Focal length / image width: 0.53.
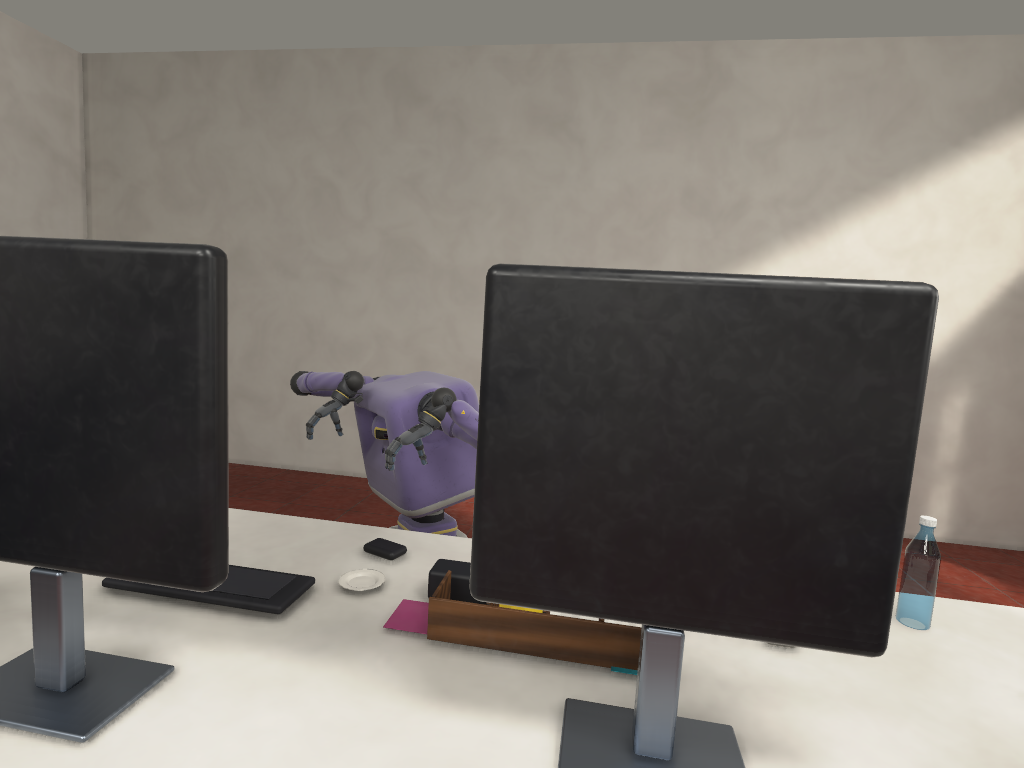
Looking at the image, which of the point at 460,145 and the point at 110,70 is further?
the point at 110,70

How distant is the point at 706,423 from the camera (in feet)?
2.512

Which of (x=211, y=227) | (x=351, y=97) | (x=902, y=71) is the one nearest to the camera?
(x=902, y=71)

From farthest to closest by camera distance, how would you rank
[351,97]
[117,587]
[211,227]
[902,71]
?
[211,227], [351,97], [902,71], [117,587]

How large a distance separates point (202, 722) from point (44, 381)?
581mm

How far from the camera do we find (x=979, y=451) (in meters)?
3.850

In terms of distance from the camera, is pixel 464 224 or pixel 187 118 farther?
pixel 187 118

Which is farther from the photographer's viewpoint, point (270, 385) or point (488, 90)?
point (270, 385)

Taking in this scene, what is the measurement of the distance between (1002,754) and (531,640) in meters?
0.794

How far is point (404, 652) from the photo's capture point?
1.085 metres

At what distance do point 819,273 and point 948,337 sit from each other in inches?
37.68

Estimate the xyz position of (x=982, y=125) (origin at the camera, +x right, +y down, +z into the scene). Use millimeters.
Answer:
(3093, -1699, 3642)

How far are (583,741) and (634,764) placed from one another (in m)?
0.082

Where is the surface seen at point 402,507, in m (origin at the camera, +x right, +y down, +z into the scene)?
(-0.380, 0.428, 1.920)

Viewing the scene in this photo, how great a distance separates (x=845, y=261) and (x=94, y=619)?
440.0 centimetres

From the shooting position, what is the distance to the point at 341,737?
0.861m

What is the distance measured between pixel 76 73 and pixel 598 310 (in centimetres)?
594.6

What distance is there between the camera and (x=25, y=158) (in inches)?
168.99

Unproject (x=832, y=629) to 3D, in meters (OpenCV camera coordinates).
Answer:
(0.444, 0.340, 0.767)

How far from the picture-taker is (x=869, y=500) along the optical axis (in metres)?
0.741

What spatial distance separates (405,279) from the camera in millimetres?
4409

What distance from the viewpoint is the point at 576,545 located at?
815mm

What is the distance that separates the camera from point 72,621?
90.4cm
